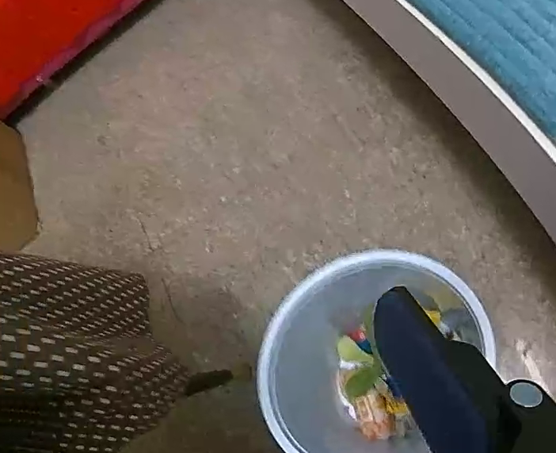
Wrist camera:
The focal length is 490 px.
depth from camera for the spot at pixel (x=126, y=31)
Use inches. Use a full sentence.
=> The camera sees the spot at pixel (x=126, y=31) at a depth of 46.0 inches.
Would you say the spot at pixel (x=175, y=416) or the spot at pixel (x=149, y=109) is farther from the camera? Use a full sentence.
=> Seen from the camera, of the spot at pixel (x=175, y=416) and the spot at pixel (x=149, y=109) the further one is the spot at pixel (x=149, y=109).
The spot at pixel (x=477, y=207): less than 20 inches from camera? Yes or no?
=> no
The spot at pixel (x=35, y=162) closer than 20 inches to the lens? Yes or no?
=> no
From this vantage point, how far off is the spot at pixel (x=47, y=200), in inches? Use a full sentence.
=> Measured from the camera, the spot at pixel (x=47, y=200) is 42.5 inches away.
